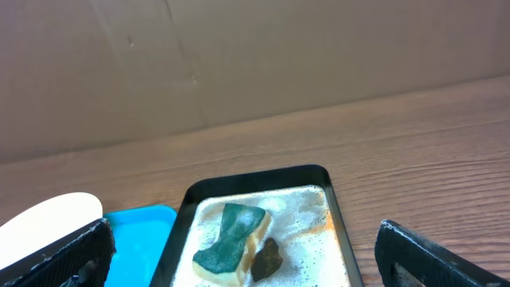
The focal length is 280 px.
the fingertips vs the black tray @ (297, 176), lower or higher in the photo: lower
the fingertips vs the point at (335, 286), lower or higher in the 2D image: higher
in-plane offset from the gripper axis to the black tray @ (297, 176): right: 7.1 centimeters, then down: 13.2 centimeters
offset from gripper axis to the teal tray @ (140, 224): left: 14.6 centimeters, then down: 20.7 centimeters
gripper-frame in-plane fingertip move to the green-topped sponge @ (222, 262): left: 2.1 centimeters, then down: 15.1 centimeters
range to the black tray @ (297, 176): 36.5 centimeters
